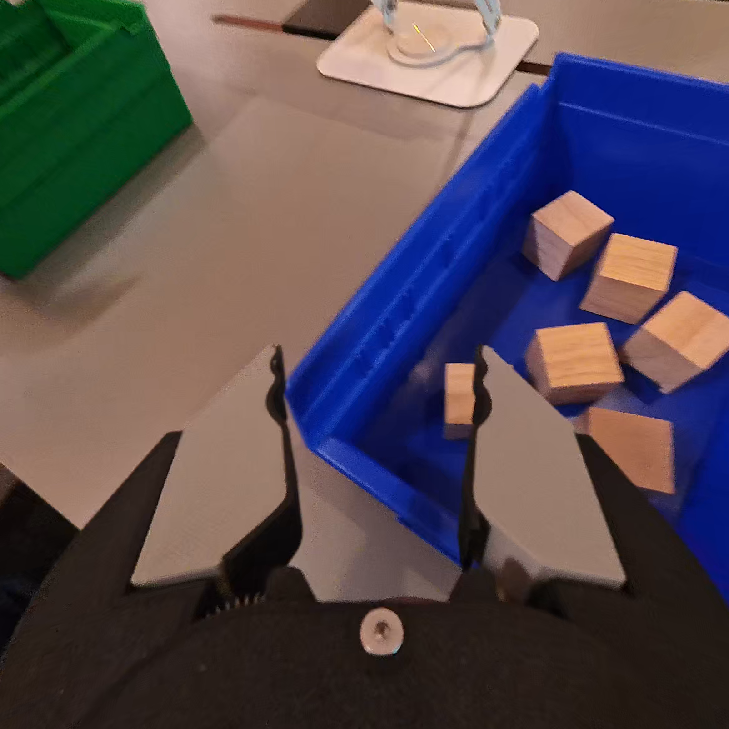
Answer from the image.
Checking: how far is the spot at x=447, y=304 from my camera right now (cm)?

Close to 26.8 cm.

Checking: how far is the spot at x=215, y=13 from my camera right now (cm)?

Close to 57.7 cm.

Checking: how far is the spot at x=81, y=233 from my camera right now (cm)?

Close to 40.3 cm.

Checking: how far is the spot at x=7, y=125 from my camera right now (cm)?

Close to 32.6 cm.

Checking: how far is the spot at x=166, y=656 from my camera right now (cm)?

Close to 4.7 cm.

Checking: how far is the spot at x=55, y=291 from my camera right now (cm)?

Close to 37.1 cm.

